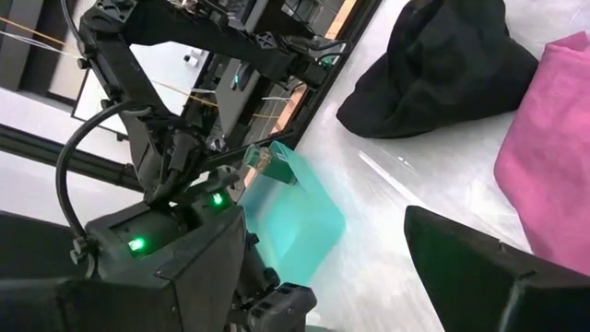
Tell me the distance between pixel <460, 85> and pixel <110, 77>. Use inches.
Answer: about 14.6 in
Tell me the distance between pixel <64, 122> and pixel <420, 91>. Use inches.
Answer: about 129.0 in
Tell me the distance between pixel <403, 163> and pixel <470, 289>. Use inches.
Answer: about 13.0 in
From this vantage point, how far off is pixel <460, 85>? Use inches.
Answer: about 10.9 in
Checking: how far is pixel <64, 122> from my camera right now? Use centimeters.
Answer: about 266.4 cm
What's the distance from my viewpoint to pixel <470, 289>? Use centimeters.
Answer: about 7.2 cm
